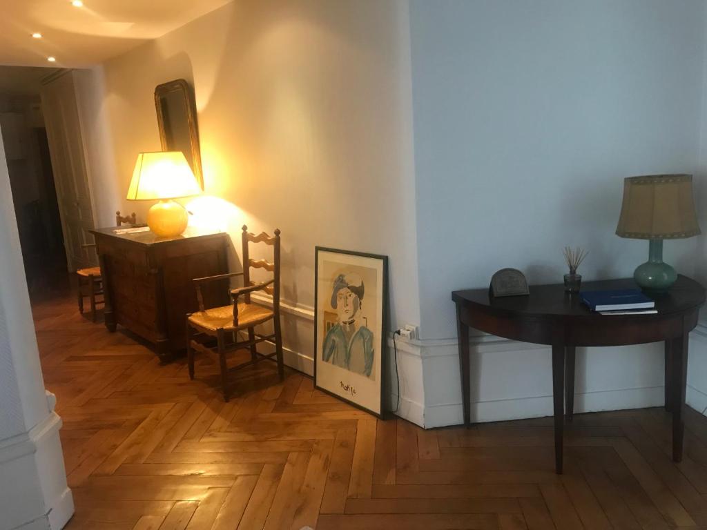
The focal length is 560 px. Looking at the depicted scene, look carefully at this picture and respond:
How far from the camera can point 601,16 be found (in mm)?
2354

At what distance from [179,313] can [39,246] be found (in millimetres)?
5419

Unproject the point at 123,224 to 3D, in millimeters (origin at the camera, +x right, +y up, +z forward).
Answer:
(-2094, 368, 5090)

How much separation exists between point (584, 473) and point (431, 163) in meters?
1.41

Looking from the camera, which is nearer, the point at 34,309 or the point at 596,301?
the point at 596,301

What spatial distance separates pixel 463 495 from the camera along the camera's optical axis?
2.14m

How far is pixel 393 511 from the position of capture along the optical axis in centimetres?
207

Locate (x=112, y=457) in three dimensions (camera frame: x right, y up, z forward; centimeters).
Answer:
(-111, -88, 257)

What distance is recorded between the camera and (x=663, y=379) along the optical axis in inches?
106

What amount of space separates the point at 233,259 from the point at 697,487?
286 cm

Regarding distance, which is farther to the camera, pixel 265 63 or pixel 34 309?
pixel 34 309

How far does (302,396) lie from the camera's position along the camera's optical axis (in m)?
3.08

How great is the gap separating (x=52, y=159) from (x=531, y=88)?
589 centimetres

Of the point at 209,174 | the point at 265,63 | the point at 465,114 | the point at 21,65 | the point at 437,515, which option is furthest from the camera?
the point at 21,65

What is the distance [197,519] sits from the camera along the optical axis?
2090 millimetres

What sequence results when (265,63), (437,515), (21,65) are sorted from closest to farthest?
(437,515) → (265,63) → (21,65)

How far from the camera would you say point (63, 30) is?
3789 millimetres

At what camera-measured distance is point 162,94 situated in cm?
416

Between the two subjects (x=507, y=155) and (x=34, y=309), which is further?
(x=34, y=309)

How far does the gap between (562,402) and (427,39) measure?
1.57 meters

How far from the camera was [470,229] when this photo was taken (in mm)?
2479

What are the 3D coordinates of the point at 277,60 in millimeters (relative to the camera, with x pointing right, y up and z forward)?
(-422, 1131, 3084)

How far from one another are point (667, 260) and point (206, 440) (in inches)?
91.2
